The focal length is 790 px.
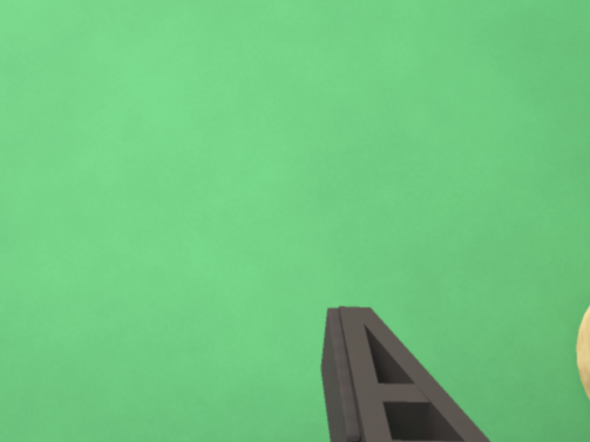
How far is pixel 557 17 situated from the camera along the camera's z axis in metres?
0.220

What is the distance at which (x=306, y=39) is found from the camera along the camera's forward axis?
8.67 inches

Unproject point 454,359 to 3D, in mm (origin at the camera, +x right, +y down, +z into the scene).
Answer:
(37, 33, 190)

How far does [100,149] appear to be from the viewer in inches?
8.28

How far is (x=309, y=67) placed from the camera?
21.7cm

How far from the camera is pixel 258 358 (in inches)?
7.50

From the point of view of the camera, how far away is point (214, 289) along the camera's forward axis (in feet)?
0.645

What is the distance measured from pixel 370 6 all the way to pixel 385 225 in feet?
0.216

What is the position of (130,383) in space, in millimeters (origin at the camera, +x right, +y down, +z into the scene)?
(-40, 40, 189)

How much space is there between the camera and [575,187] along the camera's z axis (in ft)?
0.668

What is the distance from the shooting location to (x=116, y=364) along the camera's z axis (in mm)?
191

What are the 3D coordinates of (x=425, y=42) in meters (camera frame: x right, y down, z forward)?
(0.036, -0.049, 0.219)

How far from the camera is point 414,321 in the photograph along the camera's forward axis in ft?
0.633
